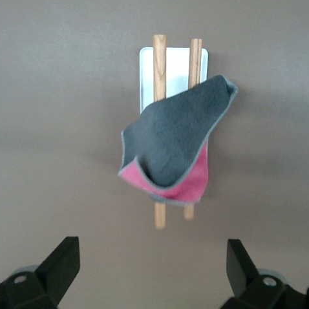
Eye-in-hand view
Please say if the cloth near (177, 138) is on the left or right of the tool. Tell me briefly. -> Right, as far as I can tell.
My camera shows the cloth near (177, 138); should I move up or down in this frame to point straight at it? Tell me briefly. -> Up.
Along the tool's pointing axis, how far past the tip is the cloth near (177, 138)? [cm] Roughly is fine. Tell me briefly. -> Estimated 14 cm.
